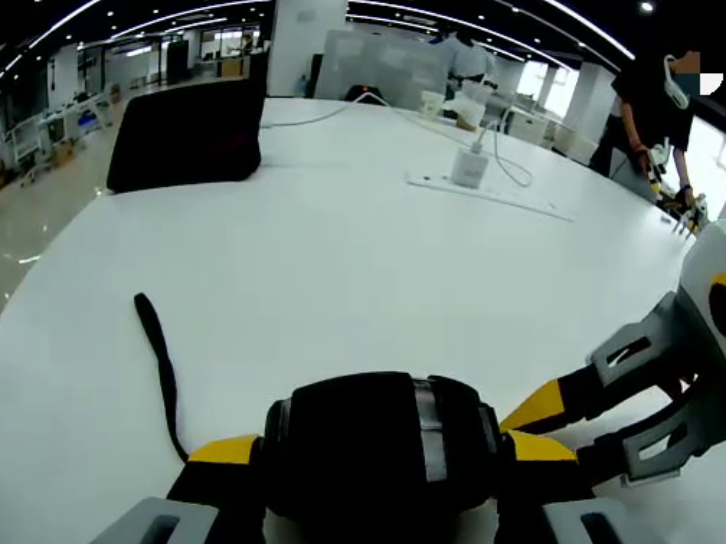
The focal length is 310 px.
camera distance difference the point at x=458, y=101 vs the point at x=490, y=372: 61.5 centimeters
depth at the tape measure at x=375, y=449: 7.0 centimeters
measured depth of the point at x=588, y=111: 390.9 centimeters
